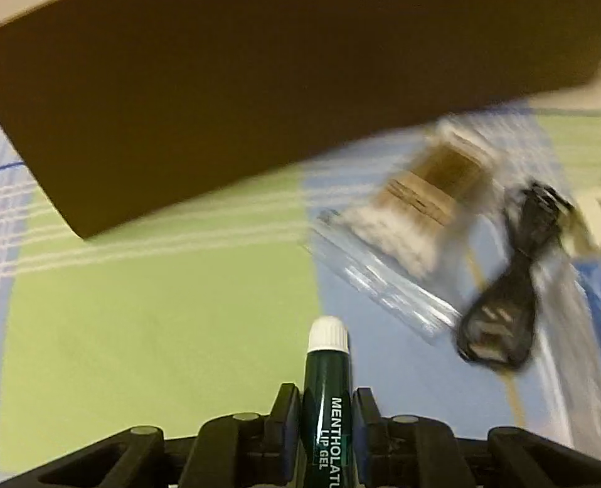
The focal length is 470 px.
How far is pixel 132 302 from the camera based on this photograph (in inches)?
7.53

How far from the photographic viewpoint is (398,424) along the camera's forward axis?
101 millimetres

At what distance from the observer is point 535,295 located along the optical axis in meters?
0.171

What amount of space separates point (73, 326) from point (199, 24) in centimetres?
13.4

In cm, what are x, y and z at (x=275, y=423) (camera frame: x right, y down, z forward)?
(-0.7, 4.4, 10.8)

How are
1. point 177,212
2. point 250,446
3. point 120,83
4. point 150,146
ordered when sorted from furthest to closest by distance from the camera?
point 177,212, point 150,146, point 120,83, point 250,446

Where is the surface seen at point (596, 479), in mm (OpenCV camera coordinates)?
(54, 43, 65)

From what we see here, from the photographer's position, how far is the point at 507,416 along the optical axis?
16.0 centimetres

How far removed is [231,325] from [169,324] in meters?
0.026

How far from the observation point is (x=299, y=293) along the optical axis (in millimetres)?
192

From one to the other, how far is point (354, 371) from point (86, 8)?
0.159 metres

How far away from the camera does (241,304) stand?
0.190m

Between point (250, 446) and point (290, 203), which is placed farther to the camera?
point (290, 203)

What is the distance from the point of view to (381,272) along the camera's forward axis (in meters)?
0.196

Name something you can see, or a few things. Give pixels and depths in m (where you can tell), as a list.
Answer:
- dark brown cardboard container [275,71]: 0.176 m
- coiled black cable [507,292]

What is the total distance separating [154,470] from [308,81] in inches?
6.16

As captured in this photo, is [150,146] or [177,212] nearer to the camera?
[150,146]

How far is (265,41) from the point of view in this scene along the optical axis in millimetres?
161
